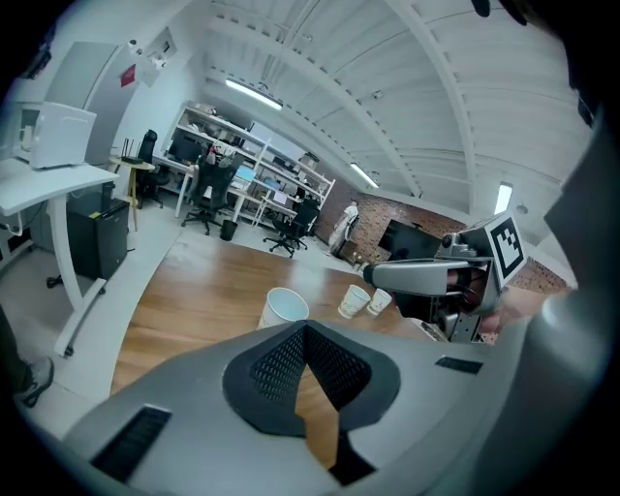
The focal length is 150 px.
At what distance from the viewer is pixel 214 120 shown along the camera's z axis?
2.077 m

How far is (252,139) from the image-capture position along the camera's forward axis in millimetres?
2650

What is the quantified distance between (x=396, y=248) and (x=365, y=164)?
259.5cm

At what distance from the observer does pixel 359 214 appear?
4894mm

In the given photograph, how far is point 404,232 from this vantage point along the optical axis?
2.758 meters

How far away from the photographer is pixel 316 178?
375.7 cm

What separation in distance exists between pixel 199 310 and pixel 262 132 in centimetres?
578.4

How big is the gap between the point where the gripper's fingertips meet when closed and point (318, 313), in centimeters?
29.9

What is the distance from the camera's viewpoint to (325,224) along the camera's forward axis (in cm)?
610.6

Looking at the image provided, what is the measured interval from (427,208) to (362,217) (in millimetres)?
2061

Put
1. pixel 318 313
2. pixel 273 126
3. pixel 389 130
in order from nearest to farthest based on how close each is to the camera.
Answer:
pixel 318 313, pixel 389 130, pixel 273 126

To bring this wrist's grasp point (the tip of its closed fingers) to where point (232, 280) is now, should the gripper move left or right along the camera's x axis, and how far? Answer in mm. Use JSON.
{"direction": "left", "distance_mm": 190}

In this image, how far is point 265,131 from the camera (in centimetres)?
419.9

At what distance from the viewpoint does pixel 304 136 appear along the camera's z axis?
3.231 metres

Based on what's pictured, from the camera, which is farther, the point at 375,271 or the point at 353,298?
the point at 353,298

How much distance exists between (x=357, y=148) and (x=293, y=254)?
3053mm

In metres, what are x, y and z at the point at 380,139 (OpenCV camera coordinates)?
(1.350, -1.885, 2.166)

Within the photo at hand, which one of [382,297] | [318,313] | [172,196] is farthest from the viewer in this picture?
[172,196]

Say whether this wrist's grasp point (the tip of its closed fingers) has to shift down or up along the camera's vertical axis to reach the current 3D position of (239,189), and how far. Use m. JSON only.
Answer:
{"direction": "up", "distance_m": 0.923}

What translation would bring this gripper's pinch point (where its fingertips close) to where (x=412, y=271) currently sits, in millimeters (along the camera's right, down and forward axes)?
(93, -26, 10)

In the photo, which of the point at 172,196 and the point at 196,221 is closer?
the point at 196,221

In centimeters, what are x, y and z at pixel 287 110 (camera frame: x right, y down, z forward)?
(-42.1, -297.5, 259.9)

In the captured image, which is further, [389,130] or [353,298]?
[389,130]

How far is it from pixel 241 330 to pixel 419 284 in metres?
0.272

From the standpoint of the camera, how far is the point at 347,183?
574.3 cm

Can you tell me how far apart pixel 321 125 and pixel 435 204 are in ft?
11.384

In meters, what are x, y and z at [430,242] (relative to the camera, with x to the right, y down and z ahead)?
(2.352, -0.012, 2.273)
